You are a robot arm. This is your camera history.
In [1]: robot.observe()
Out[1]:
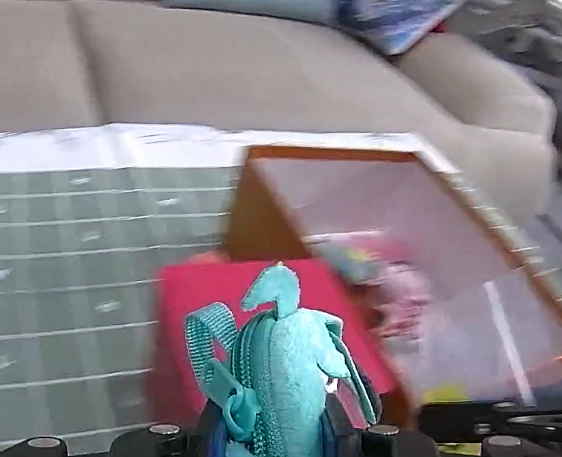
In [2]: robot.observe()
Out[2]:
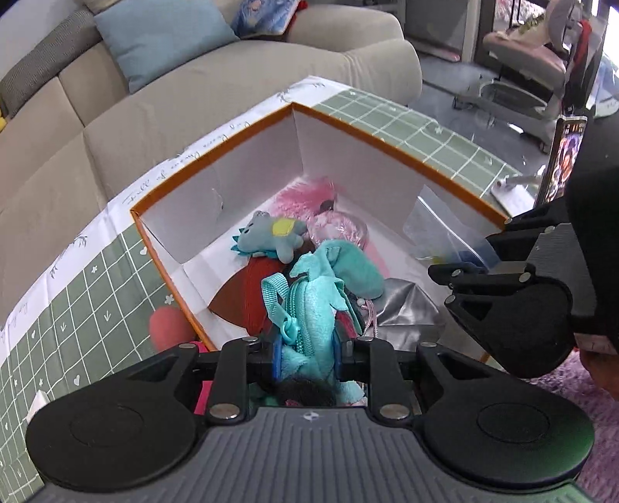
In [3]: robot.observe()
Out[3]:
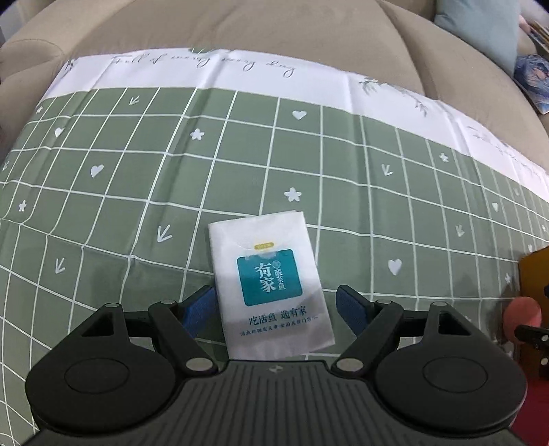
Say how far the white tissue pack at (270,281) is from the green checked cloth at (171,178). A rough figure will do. Roughly 119mm.
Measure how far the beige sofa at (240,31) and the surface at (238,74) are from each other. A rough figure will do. Looks like 132mm.
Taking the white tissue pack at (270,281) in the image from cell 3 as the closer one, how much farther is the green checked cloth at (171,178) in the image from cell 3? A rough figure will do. The gap is 38mm.
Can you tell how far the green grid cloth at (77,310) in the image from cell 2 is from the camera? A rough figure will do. Roughly 316mm.
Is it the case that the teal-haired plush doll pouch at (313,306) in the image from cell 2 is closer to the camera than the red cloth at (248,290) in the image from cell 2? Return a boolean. True
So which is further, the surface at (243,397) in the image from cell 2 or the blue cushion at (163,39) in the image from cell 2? The blue cushion at (163,39) in the image from cell 2, I'd say.
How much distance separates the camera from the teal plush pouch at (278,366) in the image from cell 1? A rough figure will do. Roughly 124mm from the viewpoint.
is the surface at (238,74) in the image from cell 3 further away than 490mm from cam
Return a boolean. False
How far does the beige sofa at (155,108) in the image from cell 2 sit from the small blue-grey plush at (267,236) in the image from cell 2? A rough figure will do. 572mm or so.
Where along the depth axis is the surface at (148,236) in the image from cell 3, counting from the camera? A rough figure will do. The surface at (148,236) in the image from cell 3 sits about 178mm away.
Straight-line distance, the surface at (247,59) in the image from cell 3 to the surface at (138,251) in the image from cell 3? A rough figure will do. roughly 260mm
